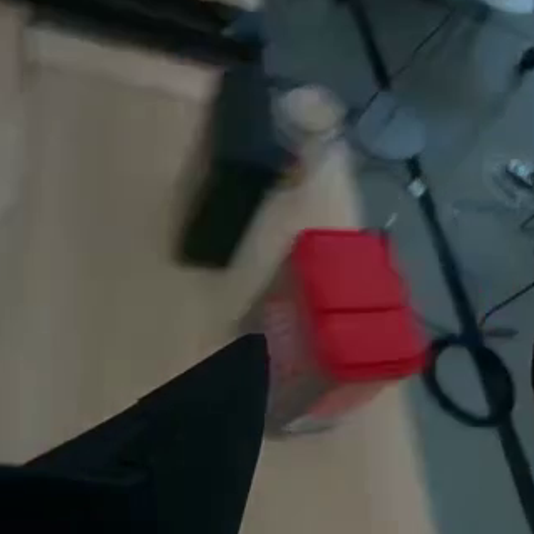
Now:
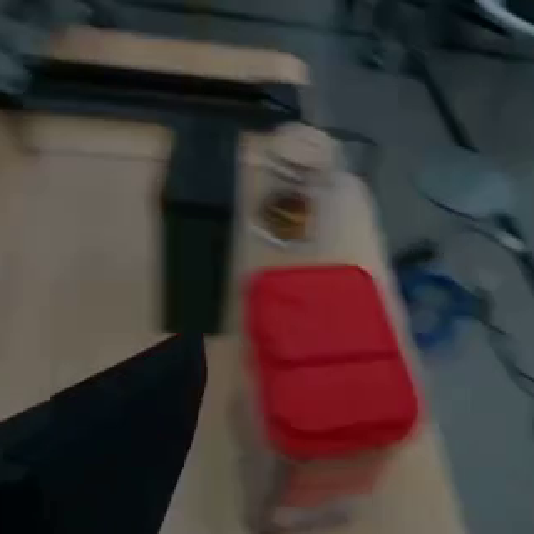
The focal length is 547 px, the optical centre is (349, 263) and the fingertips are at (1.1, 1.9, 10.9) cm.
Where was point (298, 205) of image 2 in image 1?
[293, 161]
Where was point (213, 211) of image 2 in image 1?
[260, 172]
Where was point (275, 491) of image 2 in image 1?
[300, 404]
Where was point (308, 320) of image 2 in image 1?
[341, 277]
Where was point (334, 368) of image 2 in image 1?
[361, 317]
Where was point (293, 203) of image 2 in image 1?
[290, 159]
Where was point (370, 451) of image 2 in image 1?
[382, 381]
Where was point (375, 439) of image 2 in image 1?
[387, 373]
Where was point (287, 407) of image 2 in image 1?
[330, 344]
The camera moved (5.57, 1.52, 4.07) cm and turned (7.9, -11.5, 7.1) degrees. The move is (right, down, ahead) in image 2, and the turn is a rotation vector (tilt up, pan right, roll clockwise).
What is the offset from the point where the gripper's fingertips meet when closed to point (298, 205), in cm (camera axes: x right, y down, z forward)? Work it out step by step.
Same point in image 1: (293, 161)
Lens distortion: small
Corrected for the turn = (293, 161) rotated by (-7.9, 11.5, -7.1) degrees = (396, 239)
Parallax in x = 396 - 298 = 98 px
Pixels from centre = 396 - 349 = 47 px
Depth = (focal length * move right - pixels from centre * move ahead) / parallax = (547 * 5.57 - 47 * 4.07) / 98 = (3046.79 - 191.29) / 98 = 2855.5 / 98 = 29.1 cm
Right of the camera = (x - centre x) * depth / focal length = (298 - 349) * 29.1 / 547 = -2.7 cm
Down from the camera = (y - centre y) * depth / focal length = (205 - 263) * 29.1 / 547 = -3.1 cm
Offset = (right, down, depth) - fingertips = (-2.7, -3.1, 29.1) - (1.1, 1.9, 10.9) = (-3.8, -5.0, 18.2) cm
Would closing now pinch that exact spot? no
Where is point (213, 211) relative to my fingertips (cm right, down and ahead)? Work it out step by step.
Same point in image 1: (260, 172)
Lens distortion: small
Corrected for the turn = (260, 172) rotated by (-7.9, 11.5, -7.1) degrees = (365, 254)
Parallax in x = 365 - 213 = 152 px
Pixels from centre = 365 - 349 = 16 px
Depth = (focal length * move right - pixels from centre * move ahead) / parallax = (547 * 5.57 - 16 * 4.07) / 152 = (3046.79 - 65.12) / 152 = 2981.67 / 152 = 19.6 cm
Right of the camera = (x - centre x) * depth / focal length = (213 - 349) * 19.6 / 547 = -4.9 cm
Down from the camera = (y - centre y) * depth / focal length = (211 - 263) * 19.6 / 547 = -1.9 cm
Offset = (right, down, depth) - fingertips = (-4.9, -1.9, 19.6) - (1.1, 1.9, 10.9) = (-6.0, -3.8, 8.7) cm
Would closing now pinch that exact spot? no
